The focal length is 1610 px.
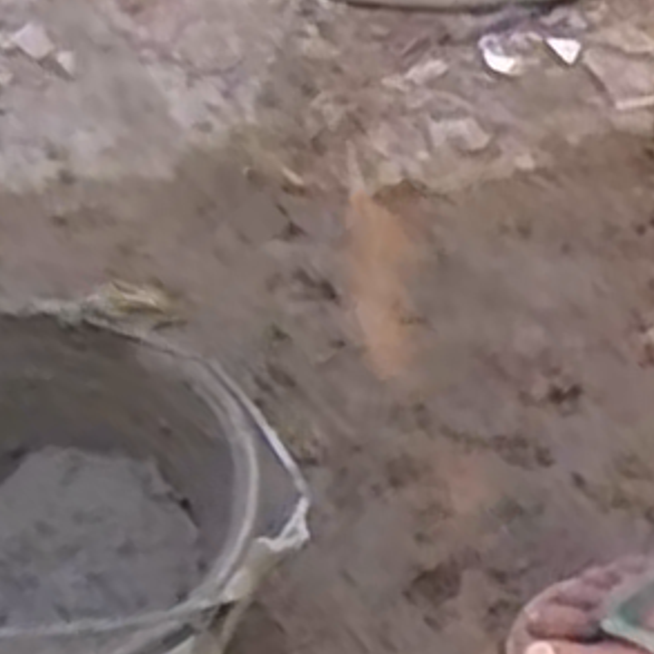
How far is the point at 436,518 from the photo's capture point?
1.118 meters

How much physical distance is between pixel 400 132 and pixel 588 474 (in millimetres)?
428

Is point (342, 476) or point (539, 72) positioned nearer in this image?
point (342, 476)

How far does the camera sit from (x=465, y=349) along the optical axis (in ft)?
4.109

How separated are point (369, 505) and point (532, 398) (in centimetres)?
16.4

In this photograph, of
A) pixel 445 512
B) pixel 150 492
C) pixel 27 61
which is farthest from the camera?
pixel 27 61

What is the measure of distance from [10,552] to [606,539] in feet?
1.325

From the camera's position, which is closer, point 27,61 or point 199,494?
point 199,494

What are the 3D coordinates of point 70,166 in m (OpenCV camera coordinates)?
(-0.226, -0.141, 1.414)

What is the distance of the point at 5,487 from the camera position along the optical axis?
1016 mm

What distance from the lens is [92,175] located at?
140.8cm

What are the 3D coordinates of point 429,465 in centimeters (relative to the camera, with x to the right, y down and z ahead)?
(7.3, 9.9, 115.2)

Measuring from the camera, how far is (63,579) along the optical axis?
928 millimetres

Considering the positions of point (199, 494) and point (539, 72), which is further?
point (539, 72)

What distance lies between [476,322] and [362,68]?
13.83 inches

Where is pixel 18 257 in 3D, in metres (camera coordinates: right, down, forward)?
(-0.250, -0.056, 1.297)

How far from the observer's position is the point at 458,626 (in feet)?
3.508

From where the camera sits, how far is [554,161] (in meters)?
1.437

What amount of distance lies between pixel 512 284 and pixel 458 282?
4.3 cm

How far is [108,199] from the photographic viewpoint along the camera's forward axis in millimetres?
1386

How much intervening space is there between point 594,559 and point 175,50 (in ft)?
2.276

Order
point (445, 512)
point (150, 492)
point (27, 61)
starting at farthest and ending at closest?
point (27, 61)
point (445, 512)
point (150, 492)

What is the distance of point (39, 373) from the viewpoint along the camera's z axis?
0.991m
